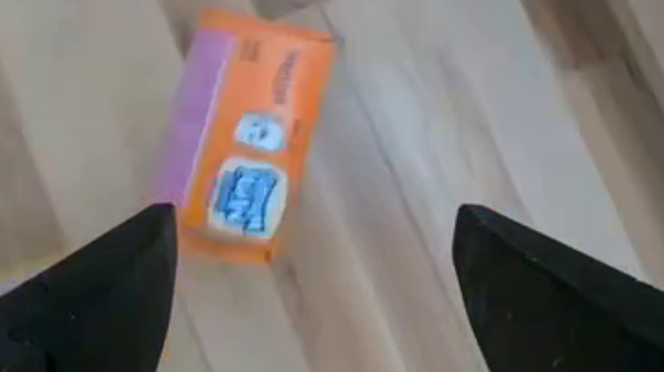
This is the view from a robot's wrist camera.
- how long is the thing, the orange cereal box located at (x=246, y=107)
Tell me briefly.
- In real life, the orange cereal box located at (x=246, y=107) is about 6.9 centimetres long.
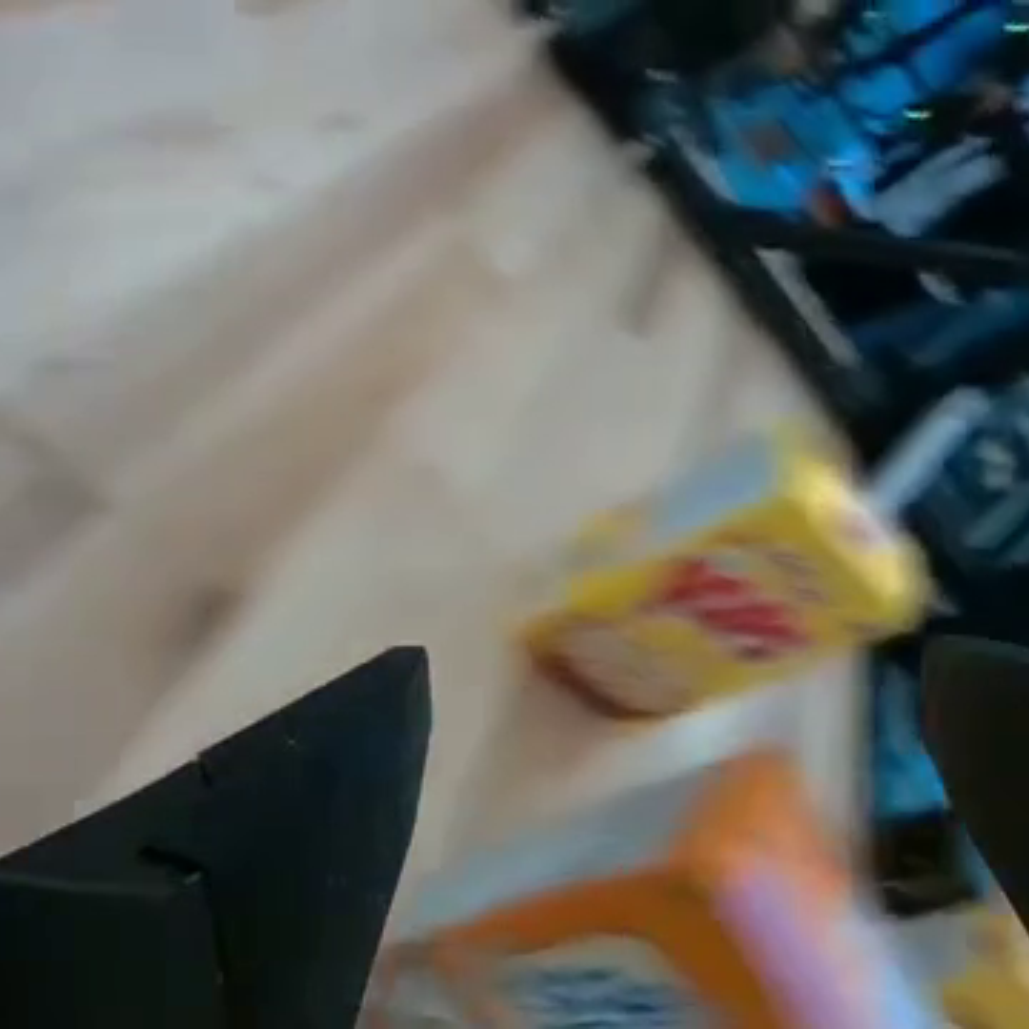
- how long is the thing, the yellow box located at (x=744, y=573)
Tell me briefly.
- In real life, the yellow box located at (x=744, y=573) is about 12.9 centimetres long.
